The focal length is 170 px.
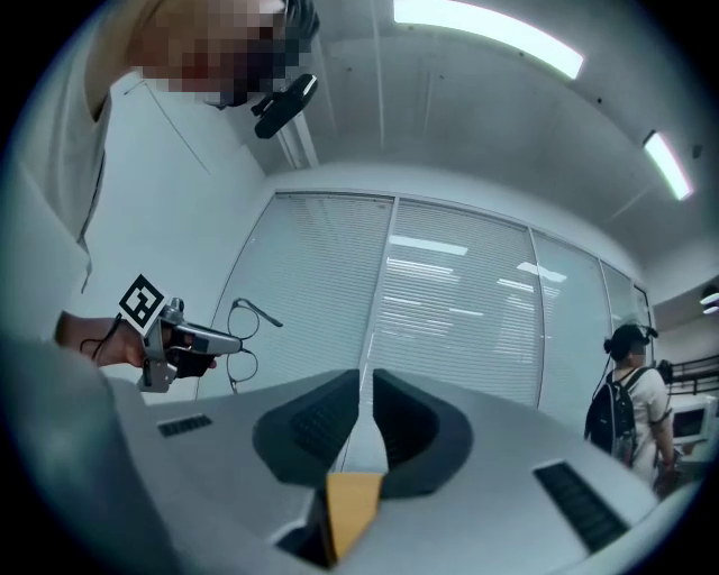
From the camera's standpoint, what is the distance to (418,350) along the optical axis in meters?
0.81

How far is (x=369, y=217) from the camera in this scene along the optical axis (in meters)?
1.12

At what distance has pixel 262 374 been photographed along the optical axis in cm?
82.1

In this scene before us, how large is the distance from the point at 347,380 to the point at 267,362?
99.4 centimetres

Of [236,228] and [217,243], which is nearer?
[217,243]

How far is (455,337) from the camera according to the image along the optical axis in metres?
0.80

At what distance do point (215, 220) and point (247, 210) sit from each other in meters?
0.33

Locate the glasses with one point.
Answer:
[243,368]

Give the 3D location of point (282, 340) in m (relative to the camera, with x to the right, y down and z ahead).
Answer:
(-0.453, 0.316, 0.881)

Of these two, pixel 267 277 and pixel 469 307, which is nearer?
pixel 469 307

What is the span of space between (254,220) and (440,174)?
5.304 ft

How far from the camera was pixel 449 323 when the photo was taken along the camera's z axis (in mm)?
830

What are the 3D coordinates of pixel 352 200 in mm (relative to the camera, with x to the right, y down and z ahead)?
(-80, -639, 1201)

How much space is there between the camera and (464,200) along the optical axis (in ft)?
3.59

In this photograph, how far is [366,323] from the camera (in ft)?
2.89

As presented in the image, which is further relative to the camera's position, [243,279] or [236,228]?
[236,228]

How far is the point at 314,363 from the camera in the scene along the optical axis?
2.721 ft

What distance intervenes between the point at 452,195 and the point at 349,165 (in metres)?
0.92
